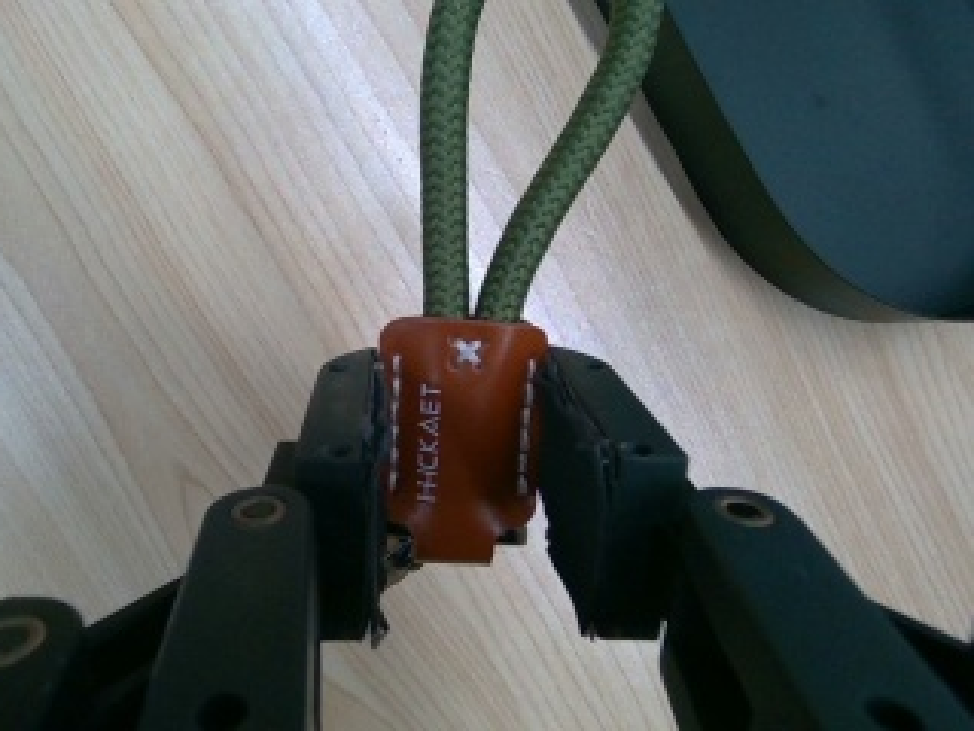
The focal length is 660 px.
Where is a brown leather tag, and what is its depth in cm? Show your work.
Position in the image: (461, 363)
Endpoints: (464, 321), (464, 561)
Span in pixels = 561 - 321 = 240 px
Actual span ~ 3.1 cm
Distance = focal length * actual span / span in pixels = 660 * 3.1 / 240 = 8.5 cm
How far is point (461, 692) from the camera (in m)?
0.21
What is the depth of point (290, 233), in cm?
19.9
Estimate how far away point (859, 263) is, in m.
0.22
